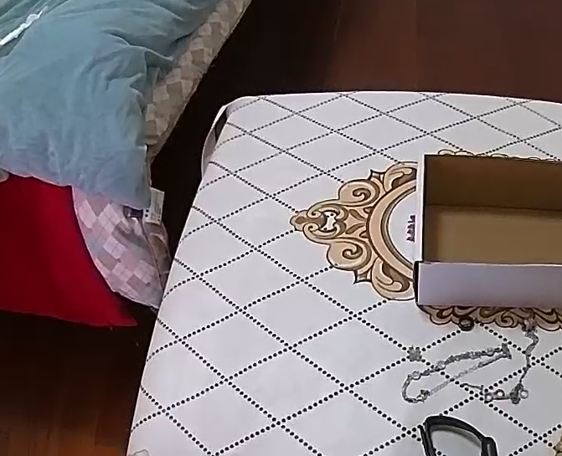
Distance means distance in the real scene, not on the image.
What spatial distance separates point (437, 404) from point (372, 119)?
0.352 m

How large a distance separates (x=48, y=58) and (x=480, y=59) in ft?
3.928

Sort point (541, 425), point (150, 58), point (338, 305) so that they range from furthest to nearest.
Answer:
point (150, 58) → point (338, 305) → point (541, 425)

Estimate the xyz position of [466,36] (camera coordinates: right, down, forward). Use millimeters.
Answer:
(531, -623, 1464)

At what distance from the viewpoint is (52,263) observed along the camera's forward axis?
73.2cm

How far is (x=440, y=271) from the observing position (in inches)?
15.32

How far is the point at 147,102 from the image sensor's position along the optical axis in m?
0.684

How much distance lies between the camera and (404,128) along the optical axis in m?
0.583

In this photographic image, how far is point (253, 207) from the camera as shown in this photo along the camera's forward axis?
55.1 cm

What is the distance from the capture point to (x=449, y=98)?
23.82 inches

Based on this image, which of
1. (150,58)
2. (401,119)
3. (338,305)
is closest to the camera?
(338,305)

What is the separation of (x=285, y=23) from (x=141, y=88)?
1.154 meters

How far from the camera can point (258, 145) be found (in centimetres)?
61.2

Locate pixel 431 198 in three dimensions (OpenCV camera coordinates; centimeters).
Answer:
(14.7, -3.1, 49.5)

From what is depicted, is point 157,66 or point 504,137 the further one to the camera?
point 157,66

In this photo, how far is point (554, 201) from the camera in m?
0.459

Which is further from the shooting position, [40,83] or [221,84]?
[221,84]

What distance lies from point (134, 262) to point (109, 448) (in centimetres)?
44.3

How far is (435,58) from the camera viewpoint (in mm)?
1405

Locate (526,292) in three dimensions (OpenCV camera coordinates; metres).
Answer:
(0.204, 0.050, 0.394)

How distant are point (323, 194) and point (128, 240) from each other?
0.285 m

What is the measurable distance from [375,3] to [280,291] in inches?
58.56

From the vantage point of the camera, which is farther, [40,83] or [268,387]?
[40,83]
